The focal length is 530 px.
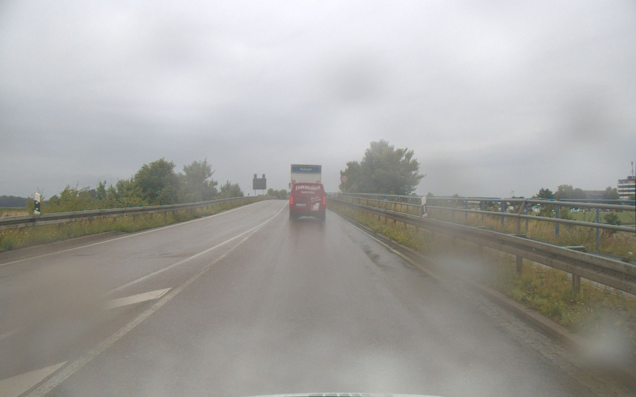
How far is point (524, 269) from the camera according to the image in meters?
9.11

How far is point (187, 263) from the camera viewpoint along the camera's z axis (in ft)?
37.7

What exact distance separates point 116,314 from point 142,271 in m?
3.67

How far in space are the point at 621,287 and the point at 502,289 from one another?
2.03 metres

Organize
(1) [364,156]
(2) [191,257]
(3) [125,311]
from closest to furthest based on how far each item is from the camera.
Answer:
1. (3) [125,311]
2. (2) [191,257]
3. (1) [364,156]

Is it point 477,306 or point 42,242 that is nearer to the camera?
point 477,306

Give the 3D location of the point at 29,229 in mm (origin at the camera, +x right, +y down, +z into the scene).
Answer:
(-7797, 877, 14202)

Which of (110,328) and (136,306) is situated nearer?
(110,328)

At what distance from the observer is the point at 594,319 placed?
588 centimetres

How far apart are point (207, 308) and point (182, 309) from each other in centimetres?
33

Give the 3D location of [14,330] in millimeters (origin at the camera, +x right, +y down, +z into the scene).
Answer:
(-3461, 1439, 5988)

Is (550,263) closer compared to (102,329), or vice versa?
(102,329)

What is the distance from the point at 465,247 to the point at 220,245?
666 cm

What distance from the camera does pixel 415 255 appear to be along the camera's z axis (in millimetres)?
13120

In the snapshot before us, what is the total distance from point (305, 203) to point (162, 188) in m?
19.5

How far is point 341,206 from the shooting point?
4177cm

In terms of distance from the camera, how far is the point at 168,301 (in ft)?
24.7

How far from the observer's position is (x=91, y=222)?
1829 centimetres

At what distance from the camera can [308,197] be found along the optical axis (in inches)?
1028

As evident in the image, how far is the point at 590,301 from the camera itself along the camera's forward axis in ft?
21.9

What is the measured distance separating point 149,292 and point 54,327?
2005 mm

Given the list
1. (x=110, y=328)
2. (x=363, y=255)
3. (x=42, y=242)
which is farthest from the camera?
(x=42, y=242)

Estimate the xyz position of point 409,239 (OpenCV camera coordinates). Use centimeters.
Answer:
(252, 122, 1555)
